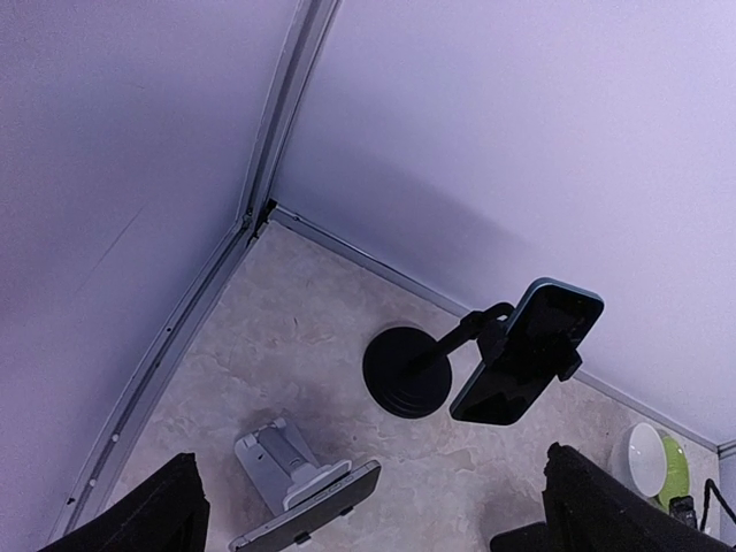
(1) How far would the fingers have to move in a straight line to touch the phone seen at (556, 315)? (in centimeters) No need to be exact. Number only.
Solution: 22
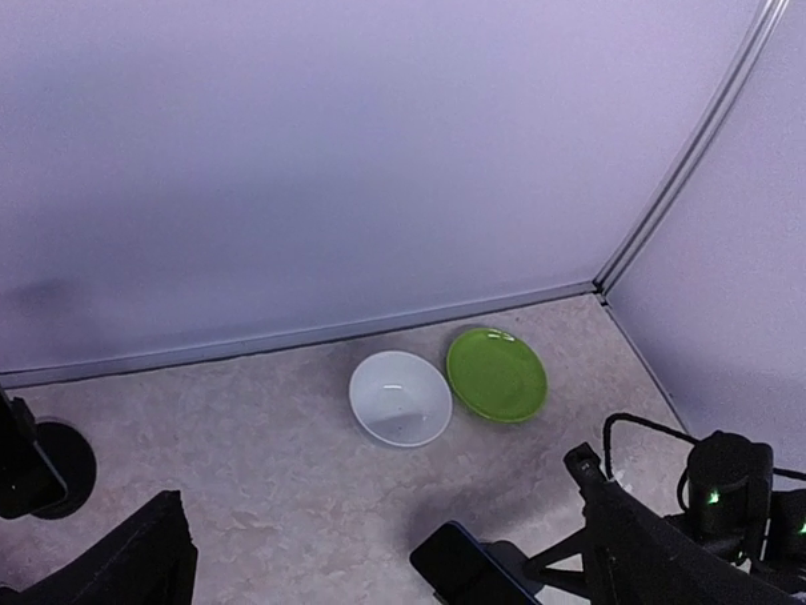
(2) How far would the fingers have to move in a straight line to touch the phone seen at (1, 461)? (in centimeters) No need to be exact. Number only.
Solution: 33
